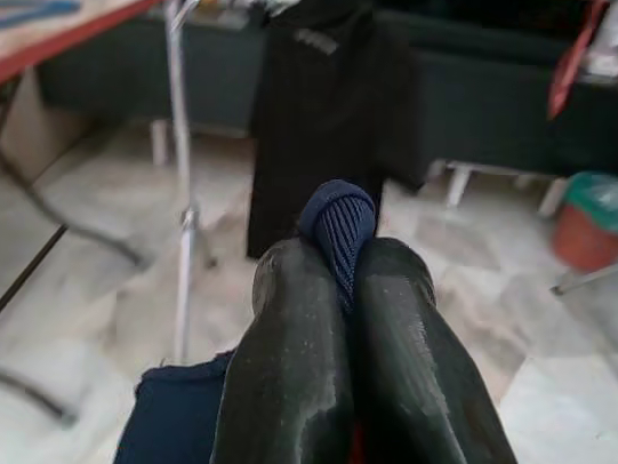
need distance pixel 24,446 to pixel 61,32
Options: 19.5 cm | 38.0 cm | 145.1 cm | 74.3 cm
74.3 cm
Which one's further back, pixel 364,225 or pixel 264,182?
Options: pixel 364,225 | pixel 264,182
pixel 264,182
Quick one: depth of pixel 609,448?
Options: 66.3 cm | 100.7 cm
100.7 cm
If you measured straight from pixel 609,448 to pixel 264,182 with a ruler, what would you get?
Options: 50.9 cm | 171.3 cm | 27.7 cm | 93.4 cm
93.4 cm
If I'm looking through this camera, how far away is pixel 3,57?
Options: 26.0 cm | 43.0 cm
43.0 cm
